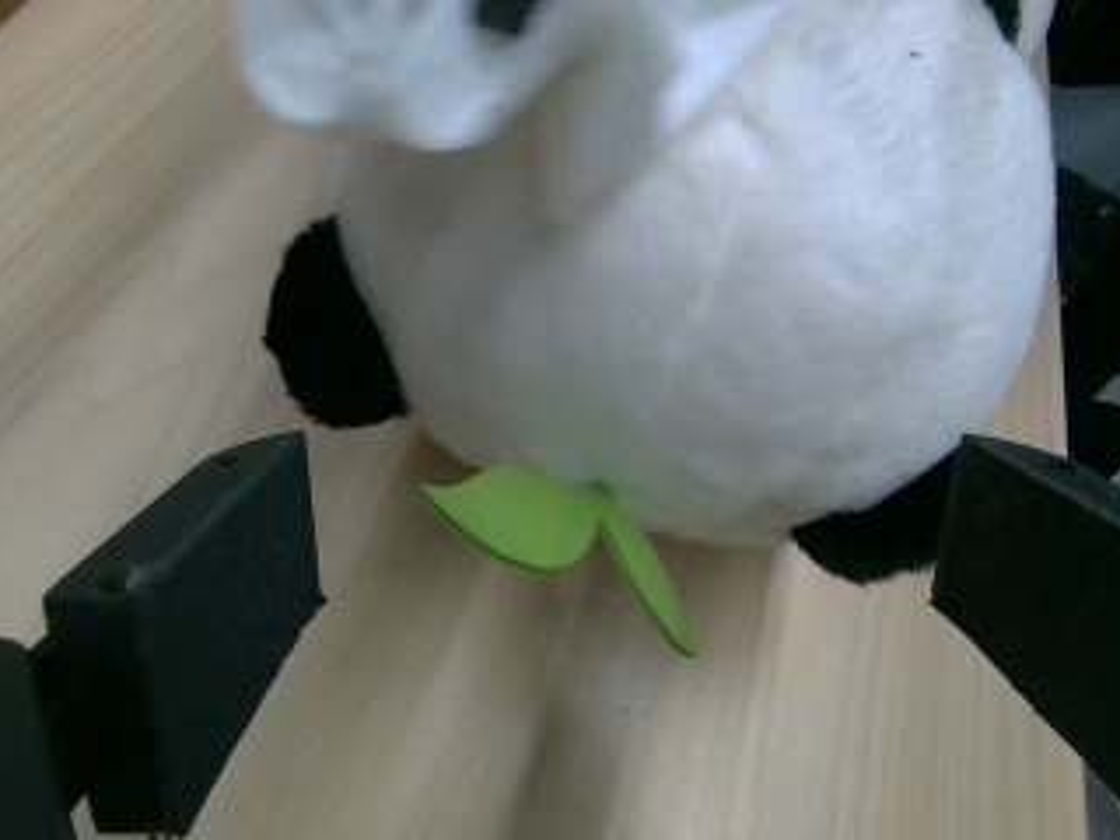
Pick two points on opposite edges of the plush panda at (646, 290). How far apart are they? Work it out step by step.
Real span ≈ 12.4 cm
Endpoints: (274, 290), (1041, 290)
Span in pixels = 1041 − 274 = 767 px
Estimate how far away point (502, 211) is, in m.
0.104
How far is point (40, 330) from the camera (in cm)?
18.1
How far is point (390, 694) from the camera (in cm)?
15.8
